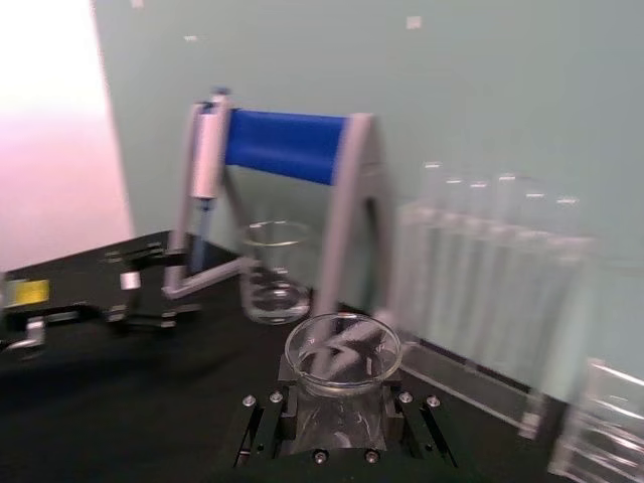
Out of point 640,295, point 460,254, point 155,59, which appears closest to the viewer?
point 640,295

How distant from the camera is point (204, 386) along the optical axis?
41.2 cm

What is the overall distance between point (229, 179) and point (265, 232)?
107 mm

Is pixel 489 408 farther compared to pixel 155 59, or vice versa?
pixel 155 59

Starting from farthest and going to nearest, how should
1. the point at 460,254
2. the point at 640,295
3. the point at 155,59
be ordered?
1. the point at 155,59
2. the point at 460,254
3. the point at 640,295

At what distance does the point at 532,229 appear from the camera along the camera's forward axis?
33.6 cm

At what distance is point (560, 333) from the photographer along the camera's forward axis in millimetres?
387

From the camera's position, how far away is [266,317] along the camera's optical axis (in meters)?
0.52

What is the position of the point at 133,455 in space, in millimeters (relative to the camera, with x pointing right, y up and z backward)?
(-159, -183, -335)

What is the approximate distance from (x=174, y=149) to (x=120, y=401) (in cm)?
54.2

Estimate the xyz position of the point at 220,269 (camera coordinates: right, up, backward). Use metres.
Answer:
(-0.161, -0.045, -0.649)

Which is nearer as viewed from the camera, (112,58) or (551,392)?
(551,392)

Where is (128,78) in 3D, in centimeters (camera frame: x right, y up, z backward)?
(-41.3, 35.2, -85.0)

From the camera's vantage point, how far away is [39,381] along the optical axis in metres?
0.42

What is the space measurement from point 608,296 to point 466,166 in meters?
0.17

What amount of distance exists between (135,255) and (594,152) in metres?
0.43

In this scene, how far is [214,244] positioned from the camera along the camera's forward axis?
2.552ft

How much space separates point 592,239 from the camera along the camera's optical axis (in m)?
0.34

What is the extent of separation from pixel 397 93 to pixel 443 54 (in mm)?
62

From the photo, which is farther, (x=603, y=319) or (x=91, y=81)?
(x=91, y=81)

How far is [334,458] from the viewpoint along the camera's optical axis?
10.1 cm

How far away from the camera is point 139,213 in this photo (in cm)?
101.1

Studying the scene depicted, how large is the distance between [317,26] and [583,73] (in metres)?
0.30
